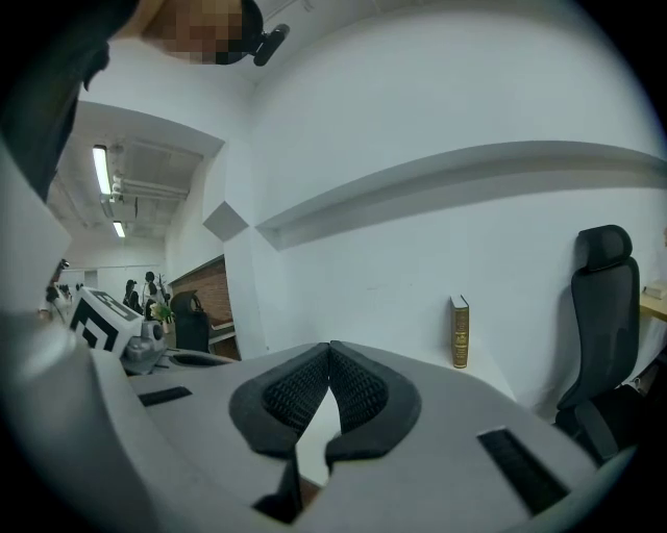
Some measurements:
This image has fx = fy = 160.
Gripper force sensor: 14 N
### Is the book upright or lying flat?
Upright.

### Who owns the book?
The photo can't show who owns the book.

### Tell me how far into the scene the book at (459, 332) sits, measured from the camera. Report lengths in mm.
394 mm

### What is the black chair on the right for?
Sitting on.

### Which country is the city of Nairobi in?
Nairobi is in Kenya.

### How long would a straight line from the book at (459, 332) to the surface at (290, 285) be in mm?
872 mm

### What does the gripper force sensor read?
The gripper force sensor reads 14 N.

